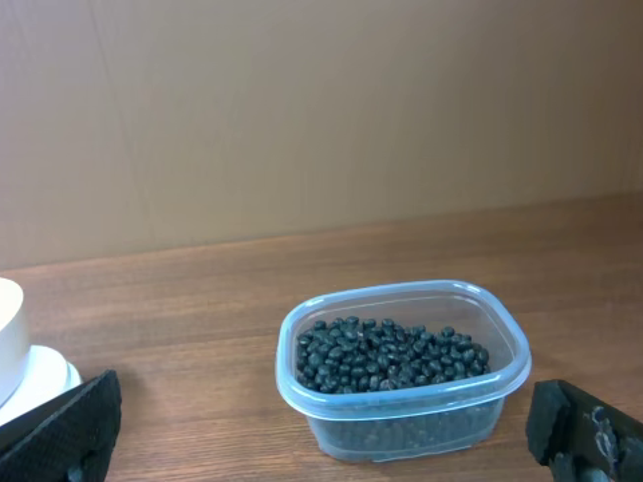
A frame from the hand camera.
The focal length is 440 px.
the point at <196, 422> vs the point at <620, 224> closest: The point at <196, 422>
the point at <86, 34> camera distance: 52.8 cm
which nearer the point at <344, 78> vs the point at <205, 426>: The point at <205, 426>
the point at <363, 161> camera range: 61.3 cm
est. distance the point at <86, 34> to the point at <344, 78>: 32.0 cm
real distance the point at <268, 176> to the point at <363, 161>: 13.6 cm
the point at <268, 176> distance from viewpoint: 61.5 cm
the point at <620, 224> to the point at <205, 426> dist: 55.4 cm
